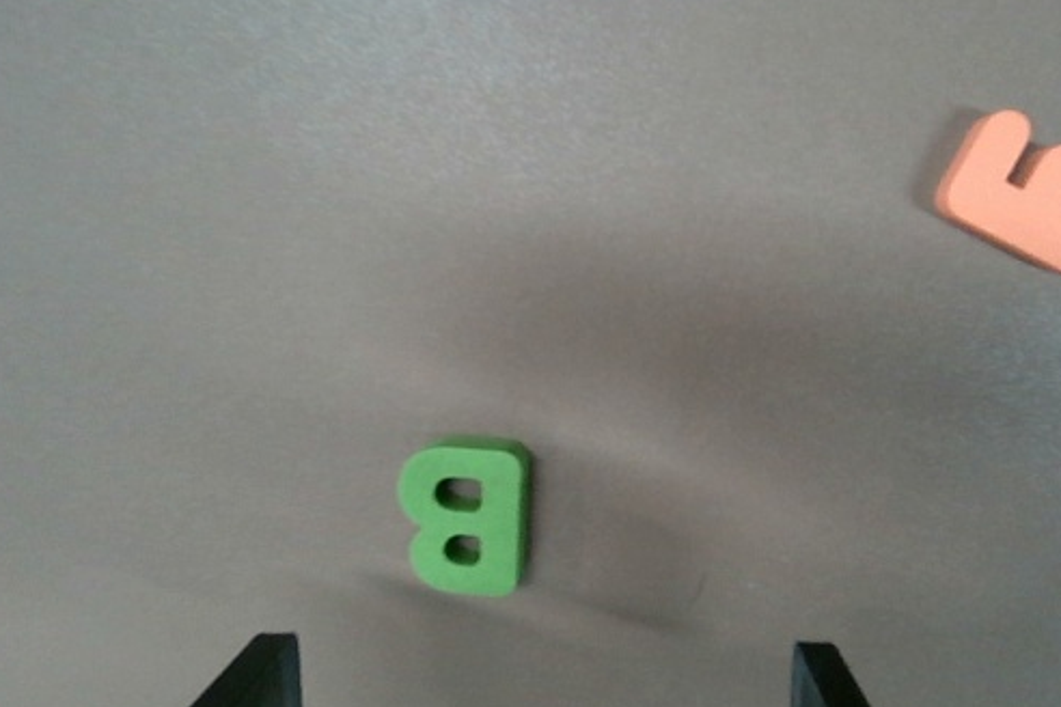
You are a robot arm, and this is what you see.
camera-to-small green foam letter located at (460, 486) distance (cm): 17
